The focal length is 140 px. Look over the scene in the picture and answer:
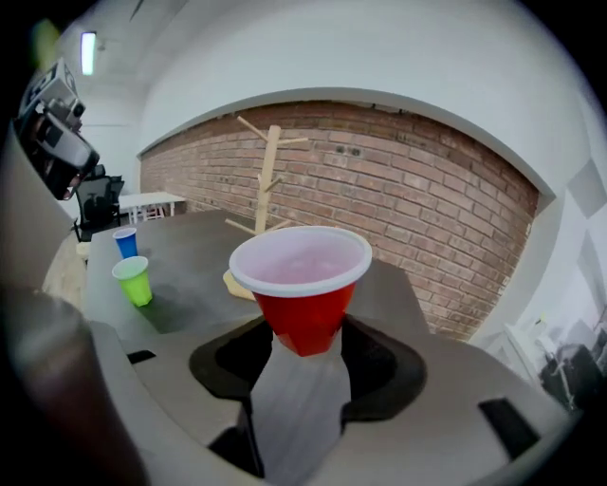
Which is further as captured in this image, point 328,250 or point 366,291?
point 366,291

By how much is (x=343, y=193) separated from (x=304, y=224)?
25.1 cm

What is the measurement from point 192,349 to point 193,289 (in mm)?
149

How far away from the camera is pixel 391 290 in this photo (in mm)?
427

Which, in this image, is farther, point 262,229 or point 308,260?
point 262,229

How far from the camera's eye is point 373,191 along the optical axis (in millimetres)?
582

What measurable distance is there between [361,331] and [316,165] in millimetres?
718

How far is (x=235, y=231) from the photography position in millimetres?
623

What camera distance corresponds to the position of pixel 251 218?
0.850 m

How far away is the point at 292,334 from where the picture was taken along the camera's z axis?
76mm

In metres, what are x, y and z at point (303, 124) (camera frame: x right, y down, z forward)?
(-0.023, -0.604, 0.603)

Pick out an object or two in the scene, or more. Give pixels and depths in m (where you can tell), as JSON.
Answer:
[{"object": "red cup", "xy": [301, 284]}, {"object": "wooden mug tree", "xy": [265, 172], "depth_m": 0.256}, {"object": "blue cup", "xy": [125, 242]}, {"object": "green cup", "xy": [133, 280]}]

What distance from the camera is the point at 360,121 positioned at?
0.510 meters

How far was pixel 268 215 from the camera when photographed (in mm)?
816

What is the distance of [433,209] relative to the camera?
0.498 m

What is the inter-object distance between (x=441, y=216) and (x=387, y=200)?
0.259 metres

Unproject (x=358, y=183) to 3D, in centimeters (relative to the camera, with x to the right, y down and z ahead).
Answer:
(22.2, -27.2, 59.8)

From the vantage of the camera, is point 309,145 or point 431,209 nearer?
point 431,209
